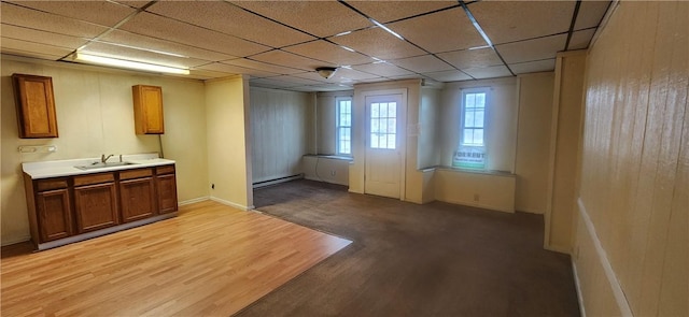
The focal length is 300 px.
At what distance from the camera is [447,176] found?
5.43 m

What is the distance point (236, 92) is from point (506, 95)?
445cm

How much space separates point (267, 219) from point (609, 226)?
390 cm

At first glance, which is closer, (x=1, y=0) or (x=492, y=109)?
(x=1, y=0)

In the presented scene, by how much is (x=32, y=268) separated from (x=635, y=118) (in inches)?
192

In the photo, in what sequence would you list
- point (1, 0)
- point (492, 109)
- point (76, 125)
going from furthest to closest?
point (492, 109) → point (76, 125) → point (1, 0)

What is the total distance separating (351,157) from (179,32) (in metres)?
5.18

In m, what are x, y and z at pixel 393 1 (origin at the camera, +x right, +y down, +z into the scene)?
(0.30, -0.96, 1.81)

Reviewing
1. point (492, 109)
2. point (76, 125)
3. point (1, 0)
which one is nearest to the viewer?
point (1, 0)

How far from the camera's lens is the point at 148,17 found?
2.13 metres

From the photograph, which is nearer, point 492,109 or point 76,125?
point 76,125

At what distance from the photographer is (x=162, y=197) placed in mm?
4383

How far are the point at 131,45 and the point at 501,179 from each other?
5.23 m

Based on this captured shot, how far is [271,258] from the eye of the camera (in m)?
3.18

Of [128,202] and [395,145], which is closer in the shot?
[128,202]

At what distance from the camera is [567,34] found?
2506 mm

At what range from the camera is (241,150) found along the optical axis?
4883 millimetres

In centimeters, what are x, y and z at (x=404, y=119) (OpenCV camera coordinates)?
(108, -70, 539)

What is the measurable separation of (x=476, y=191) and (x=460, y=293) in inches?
116

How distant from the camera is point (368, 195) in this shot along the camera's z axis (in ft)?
19.8

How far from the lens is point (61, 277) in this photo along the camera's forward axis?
2801mm

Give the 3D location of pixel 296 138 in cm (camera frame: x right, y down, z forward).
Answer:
(-122, -52, 755)

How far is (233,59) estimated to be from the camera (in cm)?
354
